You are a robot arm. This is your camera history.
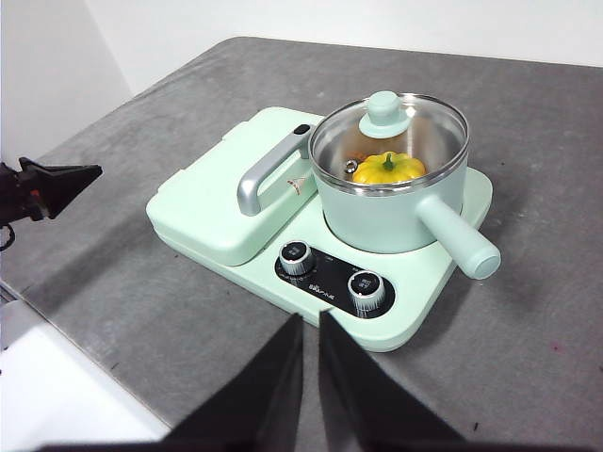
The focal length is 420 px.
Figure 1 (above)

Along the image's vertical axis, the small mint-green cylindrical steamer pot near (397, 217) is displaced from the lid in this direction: down.
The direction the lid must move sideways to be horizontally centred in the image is left.
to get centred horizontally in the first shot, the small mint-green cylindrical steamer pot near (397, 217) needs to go left.
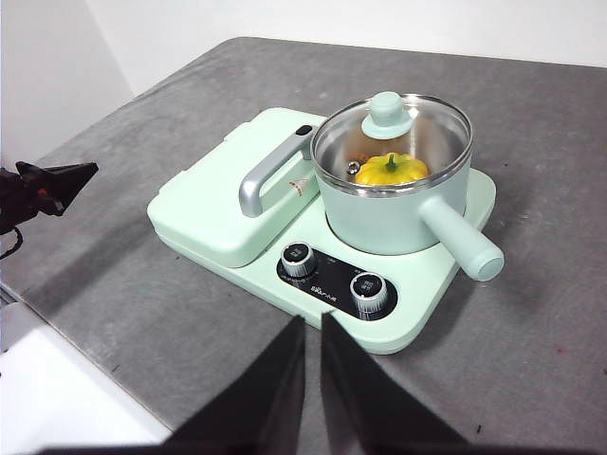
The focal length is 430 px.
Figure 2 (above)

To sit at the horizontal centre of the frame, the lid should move left.
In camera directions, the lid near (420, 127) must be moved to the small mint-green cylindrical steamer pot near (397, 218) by 34 millimetres to the left, 95 millimetres down and 48 millimetres back.
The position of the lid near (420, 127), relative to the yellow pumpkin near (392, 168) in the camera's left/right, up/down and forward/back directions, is 29 millimetres to the right, 43 millimetres up and 3 millimetres forward.
